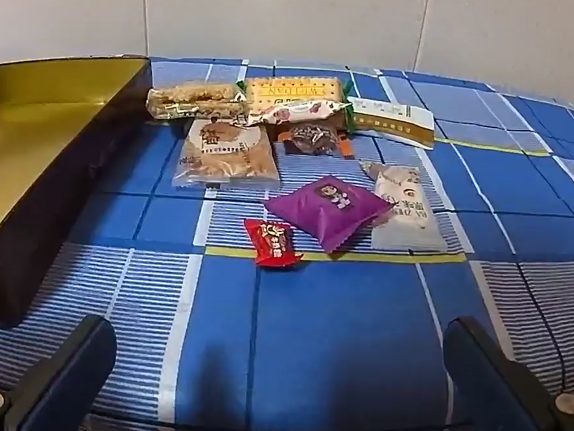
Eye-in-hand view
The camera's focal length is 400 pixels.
<question>Drawing a vertical divider line midway between the yellow cracker pack at 295,88 and the white packet at 407,201, which side of it is the yellow cracker pack at 295,88 on, right or left? Format: JSON</question>
<answer>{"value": "left"}</answer>
<question>Measuring in pixels up from the bottom edge of the photo, is the yellow cracker pack at 295,88 at a lesser height than the small red candy at 275,243? Format: JSON</question>
<answer>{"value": "no"}</answer>
<question>Would the brown sweet at 313,137 have a bigger row number than the purple packet at 327,206 in an image array where row 0 is the top? Format: JSON</question>
<answer>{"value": "no"}</answer>
<question>What sign is the grain bar at 194,100's horizontal offset from centre if leftward counts as positive, negative or positive? Format: JSON</question>
<answer>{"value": "positive"}</answer>
<question>From the camera's view, a person staring at the grain bar at 194,100 hears 'look at the white packet at 407,201'. Which way do they turn, right or left? Format: JSON</question>
<answer>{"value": "right"}</answer>
<question>When handing tools across in bottom-to-top image order, which of the grain bar at 194,100 or the white packet at 407,201 passes over last? Format: JSON</question>
<answer>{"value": "the grain bar"}</answer>
